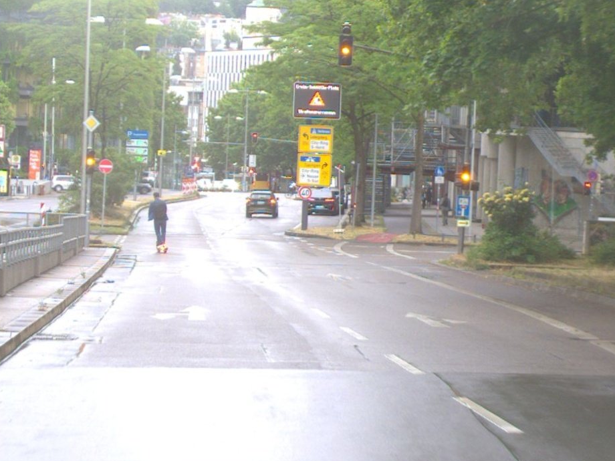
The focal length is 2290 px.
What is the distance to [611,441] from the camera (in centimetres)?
1570

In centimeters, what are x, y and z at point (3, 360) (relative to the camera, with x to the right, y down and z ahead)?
(-287, 122, 2165)

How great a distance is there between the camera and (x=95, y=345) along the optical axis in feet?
84.7

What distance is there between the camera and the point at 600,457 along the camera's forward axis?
14903mm

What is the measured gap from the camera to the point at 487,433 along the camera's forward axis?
52.9 feet

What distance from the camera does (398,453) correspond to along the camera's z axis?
49.1 feet

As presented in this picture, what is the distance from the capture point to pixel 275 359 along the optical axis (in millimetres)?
23890

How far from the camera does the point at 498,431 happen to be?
16.4 meters

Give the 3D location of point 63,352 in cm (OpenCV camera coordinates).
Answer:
(-260, 130, 2448)

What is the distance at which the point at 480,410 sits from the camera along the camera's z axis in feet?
59.0

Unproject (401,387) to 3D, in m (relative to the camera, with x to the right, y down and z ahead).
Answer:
(0.83, 1.37, 20.19)

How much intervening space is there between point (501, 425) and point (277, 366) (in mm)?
6381

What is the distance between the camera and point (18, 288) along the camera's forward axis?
1368 inches
